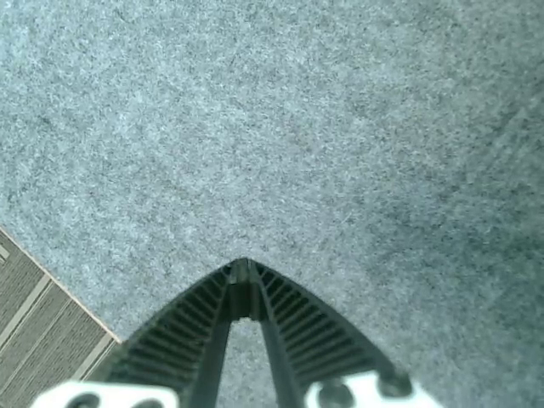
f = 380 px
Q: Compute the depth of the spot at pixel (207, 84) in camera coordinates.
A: Approximately 225 mm.
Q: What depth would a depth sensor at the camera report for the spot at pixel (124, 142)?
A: Estimated at 237 mm.
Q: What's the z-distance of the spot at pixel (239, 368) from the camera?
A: That's 229 mm.
